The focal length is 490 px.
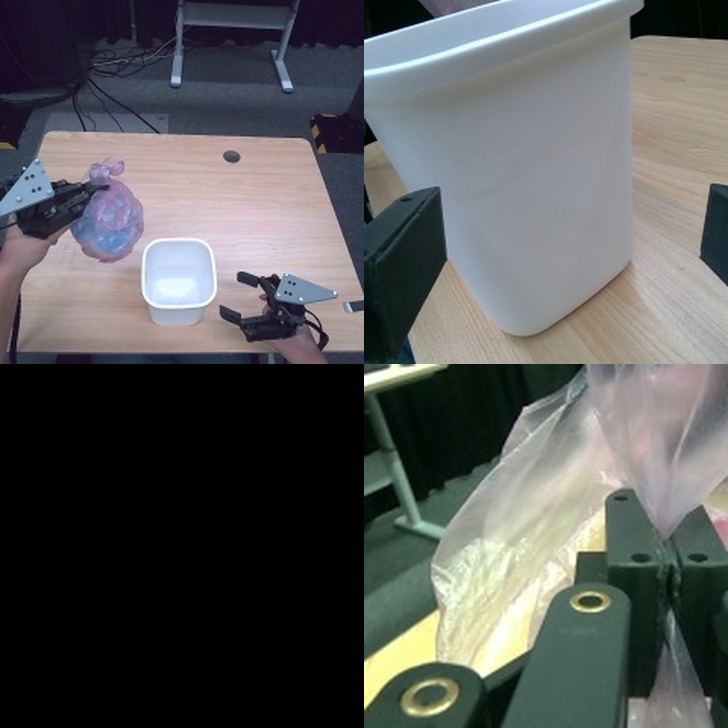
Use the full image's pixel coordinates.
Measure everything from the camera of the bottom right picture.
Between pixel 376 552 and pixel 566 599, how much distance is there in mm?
2282

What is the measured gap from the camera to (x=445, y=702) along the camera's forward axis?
0.060 m

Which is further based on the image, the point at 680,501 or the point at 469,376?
the point at 469,376

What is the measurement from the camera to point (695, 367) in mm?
89

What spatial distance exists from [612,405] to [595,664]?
0.059 m

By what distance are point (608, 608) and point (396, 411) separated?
253.2 centimetres

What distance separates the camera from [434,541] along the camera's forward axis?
2.213 m

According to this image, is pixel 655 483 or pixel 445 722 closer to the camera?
pixel 445 722

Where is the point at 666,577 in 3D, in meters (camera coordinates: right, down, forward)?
(0.022, 0.006, 0.088)

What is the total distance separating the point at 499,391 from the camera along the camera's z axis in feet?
9.138

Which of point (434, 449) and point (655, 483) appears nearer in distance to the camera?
point (655, 483)

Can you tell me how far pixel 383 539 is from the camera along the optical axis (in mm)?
2339

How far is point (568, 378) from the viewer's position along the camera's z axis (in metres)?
1.611

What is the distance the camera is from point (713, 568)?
81 mm

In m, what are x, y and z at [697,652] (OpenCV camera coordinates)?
(0.028, 0.020, 0.086)

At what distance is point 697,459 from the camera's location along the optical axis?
9.4 cm

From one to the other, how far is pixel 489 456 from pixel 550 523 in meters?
2.821
